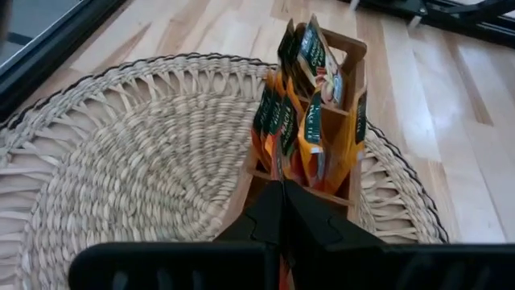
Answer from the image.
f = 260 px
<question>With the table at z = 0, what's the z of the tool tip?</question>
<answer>Approx. 99 mm.</answer>
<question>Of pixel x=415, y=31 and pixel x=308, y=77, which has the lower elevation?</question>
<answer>Pixel x=415, y=31.</answer>
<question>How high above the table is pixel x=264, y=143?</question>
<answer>Approx. 73 mm.</answer>
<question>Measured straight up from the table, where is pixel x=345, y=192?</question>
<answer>Approx. 52 mm.</answer>
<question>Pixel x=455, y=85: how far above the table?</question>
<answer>Approx. 0 mm.</answer>
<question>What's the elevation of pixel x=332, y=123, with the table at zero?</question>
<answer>Approx. 45 mm.</answer>
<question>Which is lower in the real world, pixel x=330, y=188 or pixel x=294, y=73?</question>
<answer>Pixel x=330, y=188.</answer>
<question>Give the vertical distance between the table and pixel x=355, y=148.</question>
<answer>Approx. 81 mm.</answer>
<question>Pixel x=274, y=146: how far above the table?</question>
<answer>Approx. 72 mm.</answer>
